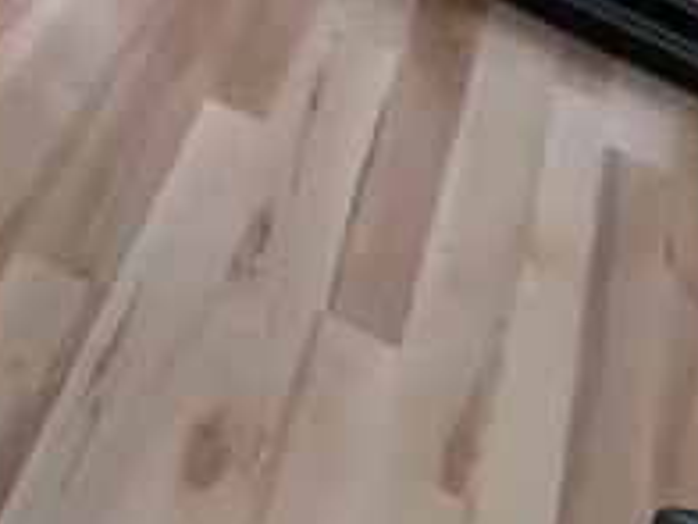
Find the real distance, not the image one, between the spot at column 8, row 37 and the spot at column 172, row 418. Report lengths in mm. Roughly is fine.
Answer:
227
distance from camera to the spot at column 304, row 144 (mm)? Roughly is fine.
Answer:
611
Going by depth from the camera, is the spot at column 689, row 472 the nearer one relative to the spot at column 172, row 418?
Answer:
no
